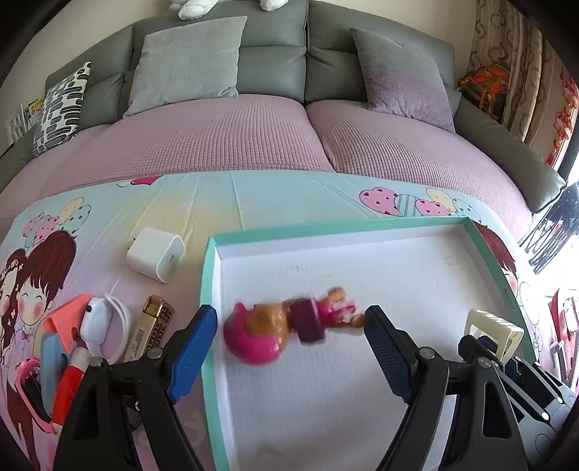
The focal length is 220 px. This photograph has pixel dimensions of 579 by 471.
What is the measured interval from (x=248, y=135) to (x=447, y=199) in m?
0.37

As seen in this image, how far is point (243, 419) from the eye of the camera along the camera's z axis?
11.3 centimetres

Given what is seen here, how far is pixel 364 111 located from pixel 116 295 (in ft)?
2.35

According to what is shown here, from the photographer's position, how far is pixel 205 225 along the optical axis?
214mm

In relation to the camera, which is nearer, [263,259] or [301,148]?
[263,259]

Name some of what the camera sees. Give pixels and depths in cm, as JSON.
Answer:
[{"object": "doll", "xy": [286, 322], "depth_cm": 12.4}, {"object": "lighter", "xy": [150, 326], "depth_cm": 13.3}, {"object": "charger", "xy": [156, 259], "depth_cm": 16.1}, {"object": "box", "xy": [362, 226], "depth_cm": 19.1}, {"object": "cloth", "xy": [217, 196], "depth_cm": 24.5}]

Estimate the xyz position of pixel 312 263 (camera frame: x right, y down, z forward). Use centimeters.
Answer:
(2.0, 1.2, 19.1)

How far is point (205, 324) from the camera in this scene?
0.09 m

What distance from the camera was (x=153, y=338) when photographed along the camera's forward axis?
13.3 centimetres

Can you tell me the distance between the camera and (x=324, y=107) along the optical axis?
1.979 feet

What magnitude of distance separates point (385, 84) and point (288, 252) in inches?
27.70

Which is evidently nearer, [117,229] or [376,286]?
[376,286]

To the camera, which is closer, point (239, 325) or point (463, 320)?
point (239, 325)

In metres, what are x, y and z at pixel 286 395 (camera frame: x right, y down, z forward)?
(-0.001, 0.097, 0.125)

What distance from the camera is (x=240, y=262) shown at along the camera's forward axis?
18.6 cm

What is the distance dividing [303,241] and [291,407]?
5.15 inches

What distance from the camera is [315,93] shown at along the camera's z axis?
677 millimetres

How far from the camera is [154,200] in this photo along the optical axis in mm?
236
